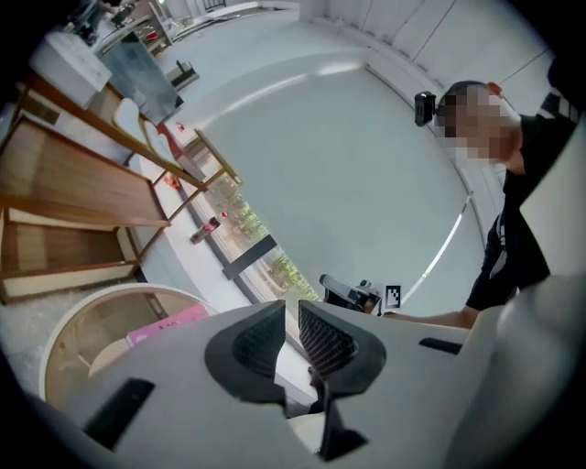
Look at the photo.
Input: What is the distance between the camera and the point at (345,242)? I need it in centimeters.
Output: 69.7 cm or so.
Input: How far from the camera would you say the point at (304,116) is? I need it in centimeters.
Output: About 72.3 cm from the camera.
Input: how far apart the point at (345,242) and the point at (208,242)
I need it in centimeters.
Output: Looks like 78.9 cm.
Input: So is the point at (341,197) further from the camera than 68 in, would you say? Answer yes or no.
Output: no
